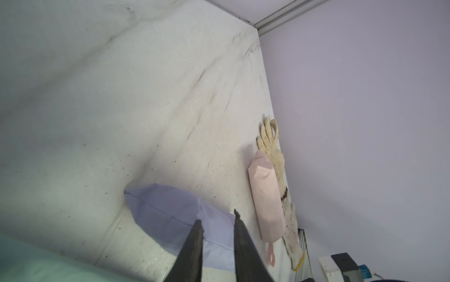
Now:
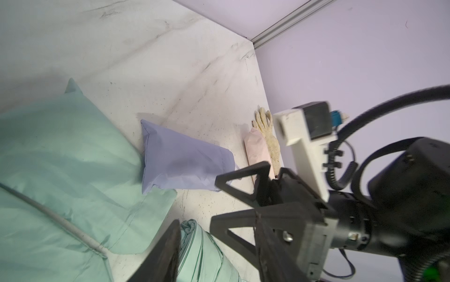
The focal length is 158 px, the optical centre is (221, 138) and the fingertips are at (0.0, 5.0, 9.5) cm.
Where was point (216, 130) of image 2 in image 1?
[214, 171]
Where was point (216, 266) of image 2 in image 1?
out of view
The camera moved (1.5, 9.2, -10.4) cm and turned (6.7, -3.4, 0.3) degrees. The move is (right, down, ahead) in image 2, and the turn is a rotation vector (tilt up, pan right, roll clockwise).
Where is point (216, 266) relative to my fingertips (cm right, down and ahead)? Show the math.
In image 1: out of view, so can't triangulate
Depth ≈ 21.7 cm
Right of the camera ≈ -0.7 cm
Down from the camera ≈ 16.4 cm
Offset = (right, down, depth) - fingertips = (-0.7, 16.4, 21.7) - (0.0, 5.0, 9.5) = (-0.7, 11.4, 12.2) cm
Between the fingers? no
